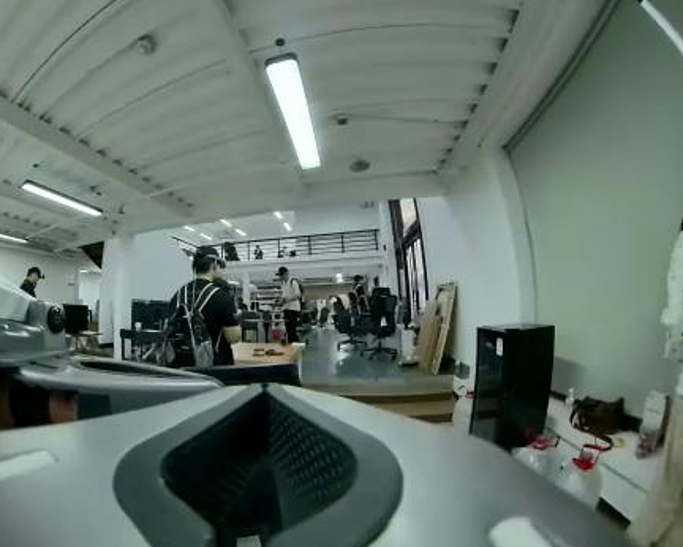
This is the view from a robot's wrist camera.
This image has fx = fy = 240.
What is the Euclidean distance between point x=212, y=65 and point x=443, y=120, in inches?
The Euclidean distance from point x=212, y=65 to point x=443, y=120 measures 83.8 in.
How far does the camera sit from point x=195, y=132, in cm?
The distance between the lens and point x=195, y=132 is 175.1 cm.
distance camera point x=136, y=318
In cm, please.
The camera sees point x=136, y=318 at a depth of 329.7 cm.
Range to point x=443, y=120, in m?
Looking through the camera, point x=443, y=120 is about 2.174 m away.
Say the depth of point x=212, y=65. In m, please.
Relative to the camera, point x=212, y=65 sits at a depth of 1.158 m.
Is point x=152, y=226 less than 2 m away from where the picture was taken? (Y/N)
N
